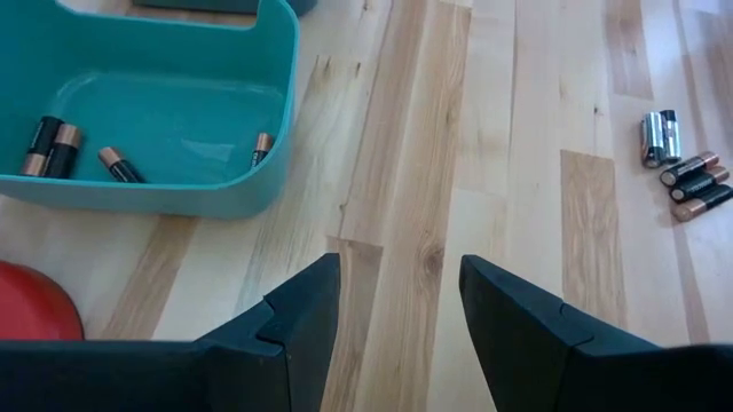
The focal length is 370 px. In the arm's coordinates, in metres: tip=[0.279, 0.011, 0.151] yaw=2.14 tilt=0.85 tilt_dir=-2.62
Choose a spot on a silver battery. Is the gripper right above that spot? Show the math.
Silver battery: at (672, 147)
Spot straight below the gripper: (375, 347)
Offset right in the image: about 0.245 m
Offset up in the image: about 0.153 m
Image right, in the arm's axes = (cos(yaw), sin(yaw)) = (cos(2.14), sin(2.14)) = (-0.539, 0.842)
Image up, in the arm's axes = (-sin(yaw), cos(yaw)) = (-0.842, -0.539)
Move = offset right * image right + offset up * image up = 0.245 * (-0.539, 0.842) + 0.153 * (-0.842, -0.539) = (-0.261, 0.124) m
Goal = tip + move = (0.279, 0.011) + (-0.261, 0.124) = (0.018, 0.135) m
Length of the move = sqrt((-0.261)^2 + 0.124^2) = 0.289 m
Lined up (within 0.02 m)? 0.289 >= 0.02, so no
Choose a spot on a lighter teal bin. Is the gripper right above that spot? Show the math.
Lighter teal bin: at (172, 89)
Spot straight below the gripper: (375, 347)
Offset right in the image: about -0.163 m
Offset up in the image: about 0.187 m
Image right, in the arm's axes = (cos(yaw), sin(yaw)) = (cos(2.14), sin(2.14)) = (-0.539, 0.842)
Image up, in the arm's axes = (-sin(yaw), cos(yaw)) = (-0.842, -0.539)
Move = offset right * image right + offset up * image up = -0.163 * (-0.539, 0.842) + 0.187 * (-0.842, -0.539) = (-0.070, -0.238) m
Goal = tip + move = (0.279, 0.011) + (-0.070, -0.238) = (0.209, -0.227) m
Length of the move = sqrt((-0.070)^2 + (-0.238)^2) = 0.248 m
Lined up (within 0.02 m)? 0.248 >= 0.02, so no
